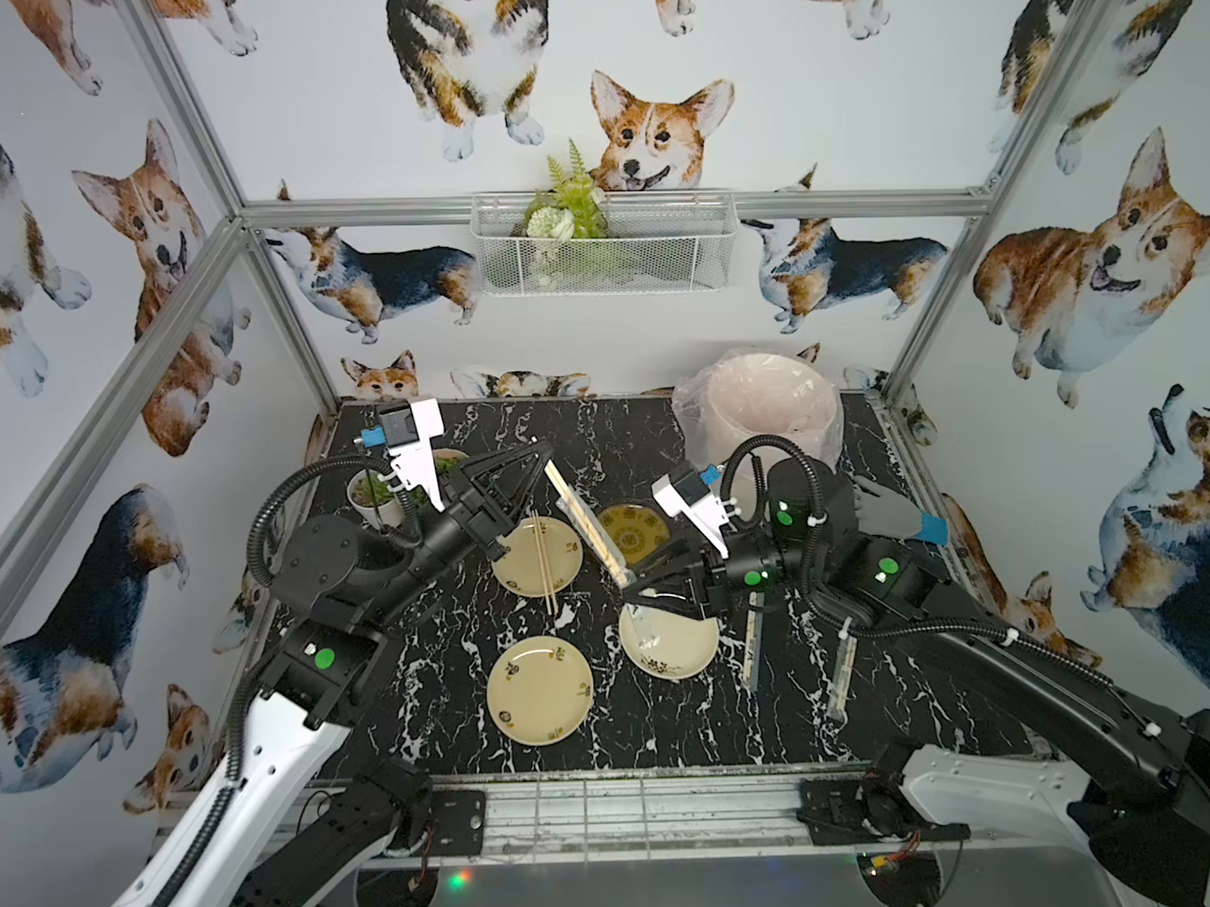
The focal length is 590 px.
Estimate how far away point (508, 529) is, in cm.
52.3
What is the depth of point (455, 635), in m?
0.921
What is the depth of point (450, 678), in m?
0.874
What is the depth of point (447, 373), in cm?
125.7
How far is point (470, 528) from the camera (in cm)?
47.0
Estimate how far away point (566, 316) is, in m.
1.150
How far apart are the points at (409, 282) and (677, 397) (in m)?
0.533
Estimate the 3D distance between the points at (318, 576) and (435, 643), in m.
0.543
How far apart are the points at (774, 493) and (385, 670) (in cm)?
35.9
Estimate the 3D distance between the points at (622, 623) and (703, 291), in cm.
53.3
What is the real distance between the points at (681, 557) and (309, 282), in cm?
86.9
